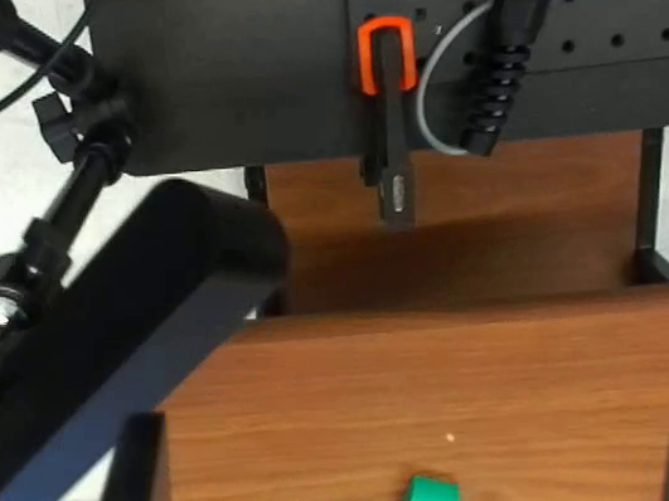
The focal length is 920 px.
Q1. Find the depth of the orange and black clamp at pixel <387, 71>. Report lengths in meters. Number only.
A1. 0.49

